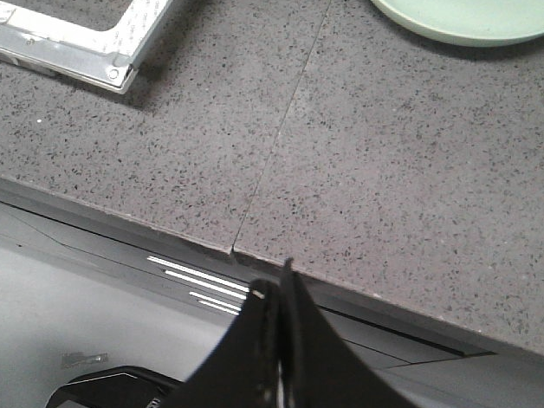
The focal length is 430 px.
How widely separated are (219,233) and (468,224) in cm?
16.3

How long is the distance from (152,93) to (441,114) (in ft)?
0.714

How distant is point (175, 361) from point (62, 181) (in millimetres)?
706

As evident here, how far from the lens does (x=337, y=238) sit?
28.1cm

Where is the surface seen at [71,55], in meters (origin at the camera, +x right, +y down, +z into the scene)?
(-0.142, -0.105, 0.301)

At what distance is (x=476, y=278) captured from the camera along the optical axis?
26.8 cm

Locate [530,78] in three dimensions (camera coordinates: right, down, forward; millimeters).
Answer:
(194, -95, 323)

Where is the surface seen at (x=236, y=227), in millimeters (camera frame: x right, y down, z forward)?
(-24, 16, 286)

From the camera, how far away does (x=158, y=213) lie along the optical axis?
29.1 centimetres

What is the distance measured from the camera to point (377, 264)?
0.898 feet

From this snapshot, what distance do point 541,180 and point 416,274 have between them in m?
0.111

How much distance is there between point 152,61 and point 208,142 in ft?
0.295

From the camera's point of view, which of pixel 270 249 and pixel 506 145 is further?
pixel 506 145

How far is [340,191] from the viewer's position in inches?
11.56

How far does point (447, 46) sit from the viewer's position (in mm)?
337

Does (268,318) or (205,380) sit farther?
(268,318)

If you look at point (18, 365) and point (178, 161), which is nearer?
point (178, 161)

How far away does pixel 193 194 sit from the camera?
0.296m

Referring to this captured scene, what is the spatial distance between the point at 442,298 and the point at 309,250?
0.279ft

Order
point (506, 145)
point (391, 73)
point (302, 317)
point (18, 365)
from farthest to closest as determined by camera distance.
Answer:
1. point (18, 365)
2. point (391, 73)
3. point (506, 145)
4. point (302, 317)

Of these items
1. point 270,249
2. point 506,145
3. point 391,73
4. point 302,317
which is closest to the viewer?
point 302,317

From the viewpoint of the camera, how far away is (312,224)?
0.936 ft

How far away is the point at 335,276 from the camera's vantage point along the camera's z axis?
272 mm
